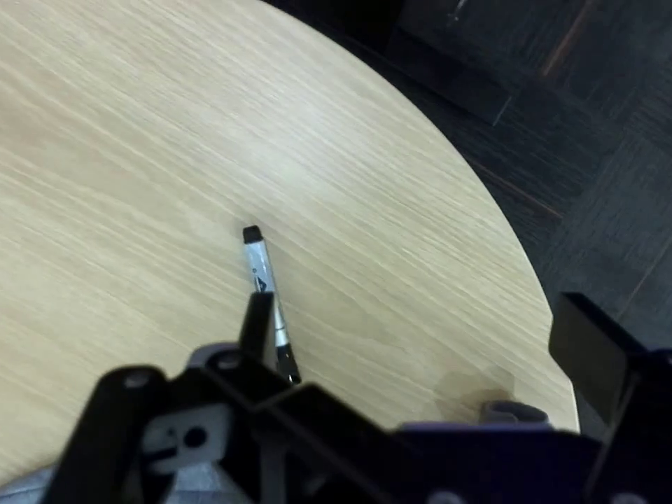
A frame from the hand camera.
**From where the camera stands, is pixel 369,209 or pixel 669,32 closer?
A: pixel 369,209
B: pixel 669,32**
A

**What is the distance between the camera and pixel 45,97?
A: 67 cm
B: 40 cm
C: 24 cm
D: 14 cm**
B

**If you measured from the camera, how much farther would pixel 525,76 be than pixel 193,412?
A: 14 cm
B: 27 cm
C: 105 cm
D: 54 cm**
C

